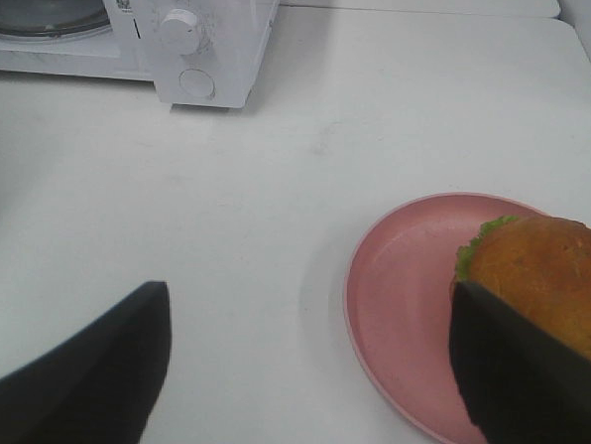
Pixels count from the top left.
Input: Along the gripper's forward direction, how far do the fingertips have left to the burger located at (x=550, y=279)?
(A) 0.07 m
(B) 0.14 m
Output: (B)
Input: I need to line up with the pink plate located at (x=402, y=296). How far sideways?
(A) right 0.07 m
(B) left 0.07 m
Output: (A)
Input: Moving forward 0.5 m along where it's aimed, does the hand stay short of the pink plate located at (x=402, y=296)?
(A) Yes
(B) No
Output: (B)
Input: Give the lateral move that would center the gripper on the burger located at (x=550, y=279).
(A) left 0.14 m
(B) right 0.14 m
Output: (B)
